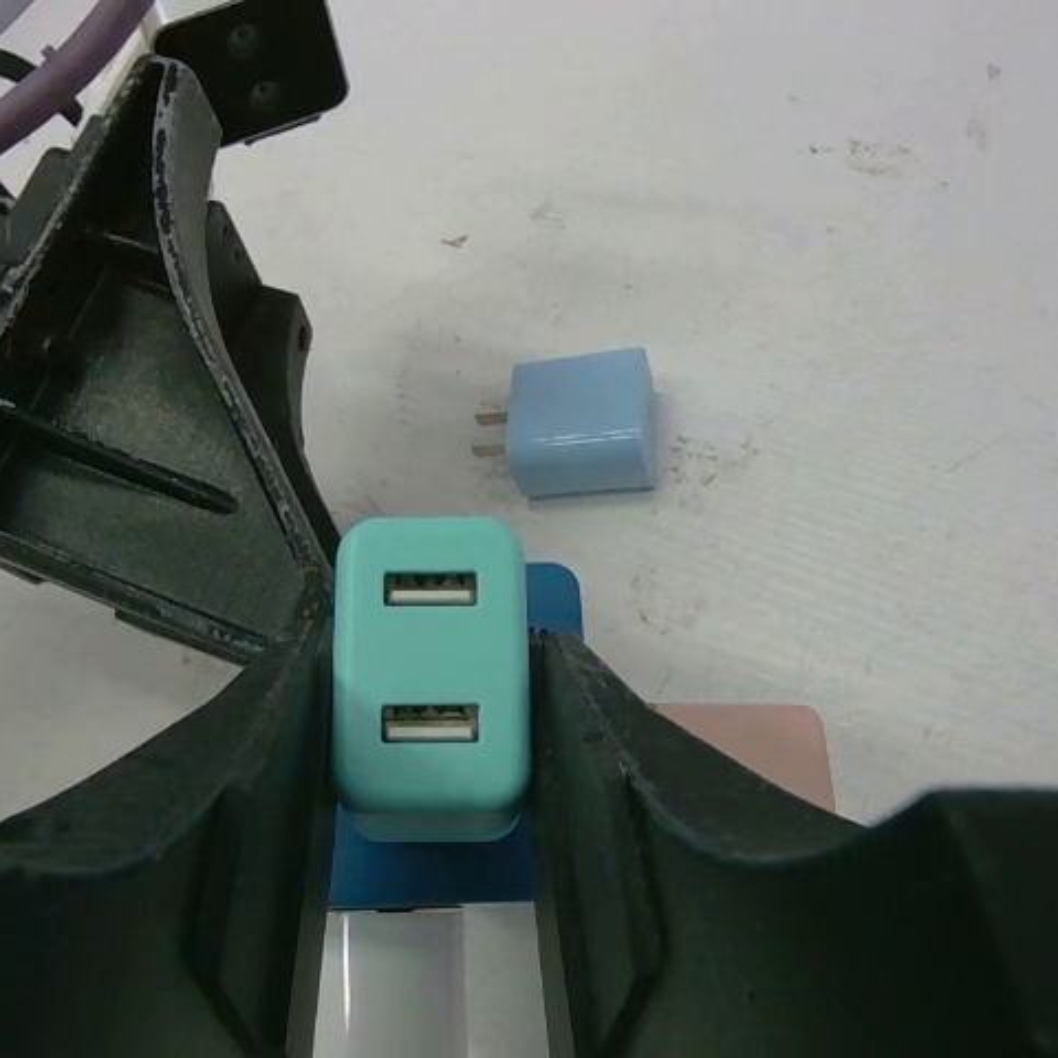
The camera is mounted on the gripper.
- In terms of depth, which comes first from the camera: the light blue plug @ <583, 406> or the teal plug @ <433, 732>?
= teal plug
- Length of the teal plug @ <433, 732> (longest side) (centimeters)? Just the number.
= 4.2
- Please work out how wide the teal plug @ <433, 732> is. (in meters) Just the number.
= 0.025
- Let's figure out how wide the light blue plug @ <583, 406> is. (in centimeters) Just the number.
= 4.4
